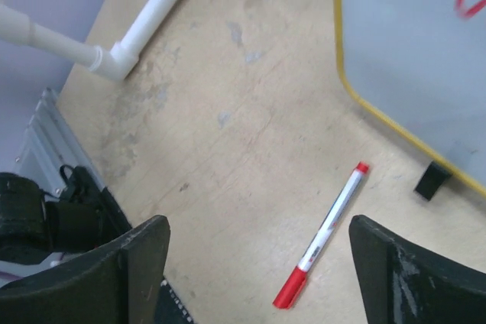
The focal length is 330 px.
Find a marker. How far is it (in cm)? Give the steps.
Position in the image: (287, 295)
Edges: (279, 308), (367, 165)
Size in the image = sqrt((367 - 279)^2 + (308 - 165)^2) = 168 px
Physical size: about 14.0 cm
Distance = focal length * physical size / size in the image = 330 * 14.0 / 168 = 27.5 cm
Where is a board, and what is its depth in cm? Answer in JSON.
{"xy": [458, 67], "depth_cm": 15.7}
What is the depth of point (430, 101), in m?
0.189
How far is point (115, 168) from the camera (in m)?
0.447
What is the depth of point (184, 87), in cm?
38.9
